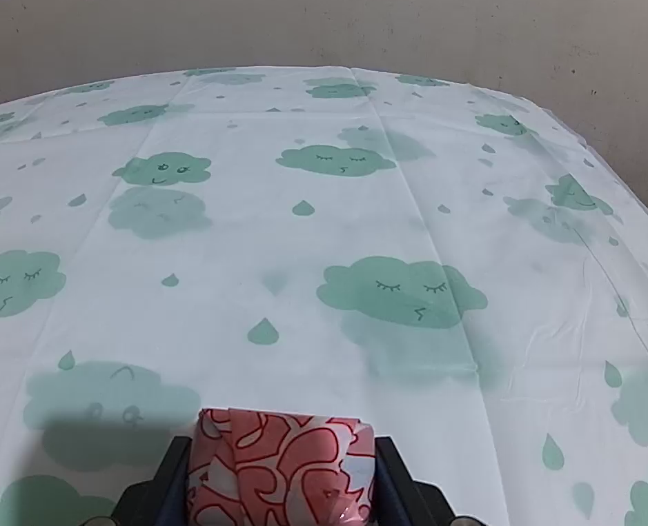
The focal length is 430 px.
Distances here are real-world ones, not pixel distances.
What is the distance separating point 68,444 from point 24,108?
45.6cm

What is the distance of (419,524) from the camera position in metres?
0.074

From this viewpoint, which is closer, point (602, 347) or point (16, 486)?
point (16, 486)

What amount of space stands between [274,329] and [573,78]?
4.408 ft

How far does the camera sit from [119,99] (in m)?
0.368

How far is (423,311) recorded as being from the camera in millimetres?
171

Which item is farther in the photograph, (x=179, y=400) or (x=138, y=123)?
(x=138, y=123)

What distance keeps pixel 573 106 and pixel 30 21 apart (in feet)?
5.234

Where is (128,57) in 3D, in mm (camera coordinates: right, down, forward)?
(-499, -581, 967)

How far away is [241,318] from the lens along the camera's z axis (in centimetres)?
16.1

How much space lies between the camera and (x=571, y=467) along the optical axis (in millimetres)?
120

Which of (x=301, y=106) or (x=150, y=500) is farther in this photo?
(x=301, y=106)

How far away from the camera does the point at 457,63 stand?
1.050 m

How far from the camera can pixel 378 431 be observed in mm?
128

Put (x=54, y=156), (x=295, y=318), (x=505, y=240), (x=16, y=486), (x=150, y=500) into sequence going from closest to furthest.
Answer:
1. (x=150, y=500)
2. (x=16, y=486)
3. (x=295, y=318)
4. (x=505, y=240)
5. (x=54, y=156)

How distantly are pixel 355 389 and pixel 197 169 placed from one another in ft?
0.568

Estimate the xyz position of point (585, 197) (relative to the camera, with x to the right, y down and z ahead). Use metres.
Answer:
(0.197, -0.057, 0.275)

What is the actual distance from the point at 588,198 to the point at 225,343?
280mm

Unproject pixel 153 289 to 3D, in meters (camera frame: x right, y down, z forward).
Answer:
(-0.072, 0.010, 0.170)

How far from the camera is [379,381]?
0.143m

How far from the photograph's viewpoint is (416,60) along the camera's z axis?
3.435 feet

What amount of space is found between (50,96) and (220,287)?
1.405 feet

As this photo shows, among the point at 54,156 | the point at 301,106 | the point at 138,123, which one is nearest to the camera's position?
the point at 54,156
